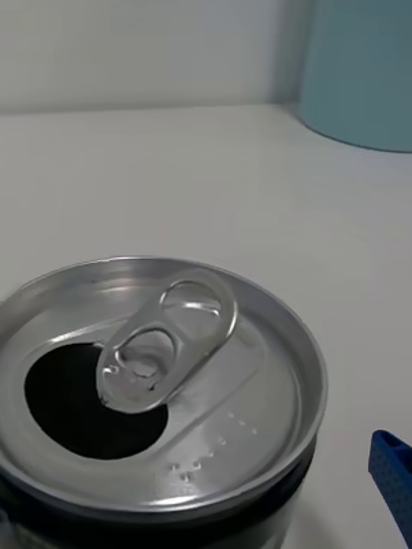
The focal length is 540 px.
Q1. In this picture, how far from the camera is the can at pixel (140, 463) (centimetres)?
A1. From the look of it, the can at pixel (140, 463) is 6.7 cm from the camera.

Q2. Tell me how far into the scene the surface at (211, 133) sits, measured from the camera. (in centimetres)
A2. Looking through the camera, the surface at (211, 133) is about 47.7 cm away.

Q3. Where along the depth axis is the surface at (40, 381), counting from the camera (centimetres)?
A3. The surface at (40, 381) has a depth from the camera of 7.8 cm.

Q4. How much distance separates the camera from the surface at (115, 107) (centimetres)?
A4. From the lens, the surface at (115, 107) is about 51.5 cm away.

